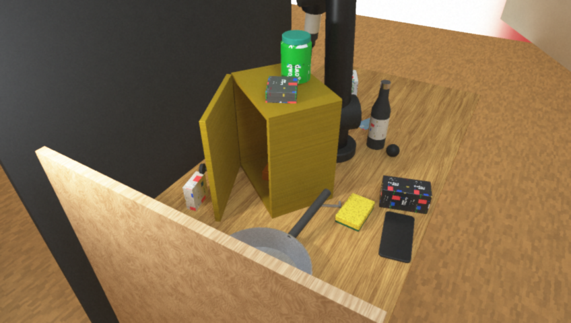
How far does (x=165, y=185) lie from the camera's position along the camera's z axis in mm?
1441

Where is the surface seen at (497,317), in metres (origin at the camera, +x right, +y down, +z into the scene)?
(0.991, 0.730, 1.803)

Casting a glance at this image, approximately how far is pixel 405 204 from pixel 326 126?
32.1 cm

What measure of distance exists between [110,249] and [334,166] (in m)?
0.571

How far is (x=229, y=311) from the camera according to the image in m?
0.689

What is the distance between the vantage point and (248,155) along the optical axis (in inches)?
46.82

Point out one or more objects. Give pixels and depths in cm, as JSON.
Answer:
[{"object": "bottle", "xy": [380, 118], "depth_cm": 120.5}, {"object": "sponge", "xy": [355, 212], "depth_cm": 101.4}, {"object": "ball", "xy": [392, 150], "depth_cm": 121.7}, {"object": "box", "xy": [195, 191], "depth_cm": 102.7}]

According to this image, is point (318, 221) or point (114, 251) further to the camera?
point (318, 221)

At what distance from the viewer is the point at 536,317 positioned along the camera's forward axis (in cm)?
179.9

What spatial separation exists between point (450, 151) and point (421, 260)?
992 millimetres

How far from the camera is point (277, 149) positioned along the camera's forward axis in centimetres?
90.0

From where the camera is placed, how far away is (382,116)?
3.936ft

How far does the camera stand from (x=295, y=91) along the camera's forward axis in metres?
0.881

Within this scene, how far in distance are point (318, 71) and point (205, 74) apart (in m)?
0.562

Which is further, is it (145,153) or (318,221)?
(145,153)

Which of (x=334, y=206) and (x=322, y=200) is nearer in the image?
(x=322, y=200)

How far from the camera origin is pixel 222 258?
0.595m

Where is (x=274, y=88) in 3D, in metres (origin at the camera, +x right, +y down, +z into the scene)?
(-0.026, -0.169, 0.892)
